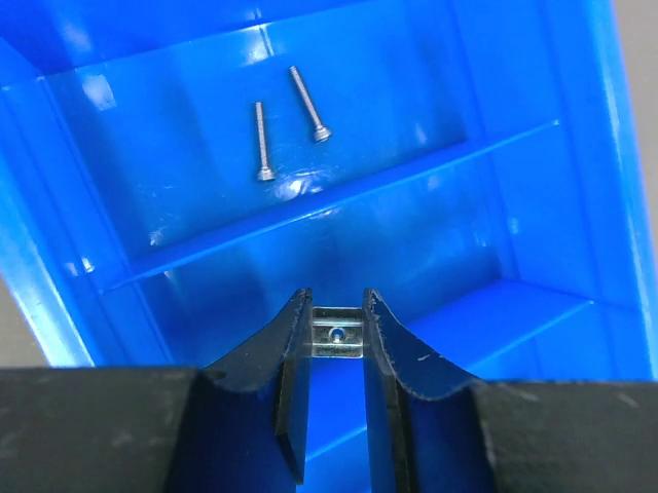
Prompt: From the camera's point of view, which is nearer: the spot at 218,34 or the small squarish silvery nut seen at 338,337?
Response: The small squarish silvery nut seen at 338,337 is nearer.

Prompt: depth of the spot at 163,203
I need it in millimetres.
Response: I'd estimate 172 mm.

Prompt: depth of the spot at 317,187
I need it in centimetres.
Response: Around 19.2 cm.

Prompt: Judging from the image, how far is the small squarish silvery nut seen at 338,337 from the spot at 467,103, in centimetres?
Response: My estimate is 14.7 cm.

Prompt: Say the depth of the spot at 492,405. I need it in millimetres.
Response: I'd estimate 32 mm.

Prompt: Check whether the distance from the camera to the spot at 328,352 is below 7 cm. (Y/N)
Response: N

